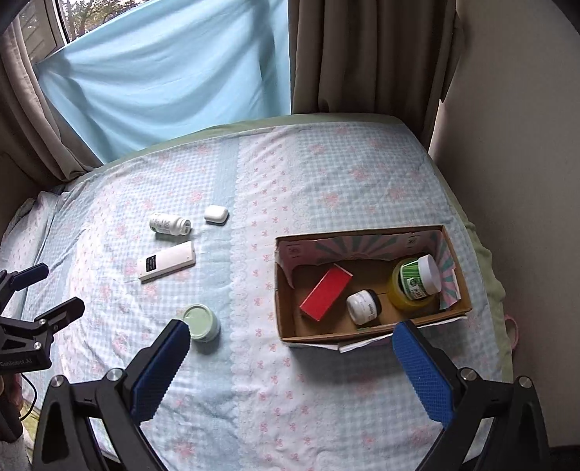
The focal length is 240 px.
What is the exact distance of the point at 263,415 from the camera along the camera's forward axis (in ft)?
1.055

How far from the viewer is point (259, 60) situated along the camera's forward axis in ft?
2.560

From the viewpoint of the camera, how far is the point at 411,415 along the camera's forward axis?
28.5cm

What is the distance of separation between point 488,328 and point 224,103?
1.195 meters

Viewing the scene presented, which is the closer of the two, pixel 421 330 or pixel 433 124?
pixel 421 330

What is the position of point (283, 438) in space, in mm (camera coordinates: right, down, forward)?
(-11, 337, 295)

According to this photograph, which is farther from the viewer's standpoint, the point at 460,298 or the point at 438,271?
the point at 438,271

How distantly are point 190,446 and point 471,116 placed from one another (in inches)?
44.68

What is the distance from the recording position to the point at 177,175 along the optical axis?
0.667 m

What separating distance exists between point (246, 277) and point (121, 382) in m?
0.421

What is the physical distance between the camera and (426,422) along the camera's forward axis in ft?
0.885

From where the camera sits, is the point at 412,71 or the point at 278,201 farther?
the point at 412,71

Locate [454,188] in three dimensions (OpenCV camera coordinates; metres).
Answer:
(0.616, -0.188, 0.738)

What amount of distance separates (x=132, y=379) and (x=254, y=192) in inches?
22.03

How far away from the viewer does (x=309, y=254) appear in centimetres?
43.5

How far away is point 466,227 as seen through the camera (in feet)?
1.609

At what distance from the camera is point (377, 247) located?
0.424 metres

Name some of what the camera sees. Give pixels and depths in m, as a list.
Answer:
- small white jar (364, 308): 0.366 m
- cardboard box (285, 319): 0.360 m
- green-labelled tub (418, 284): 0.347 m
- red carton (325, 294): 0.397 m
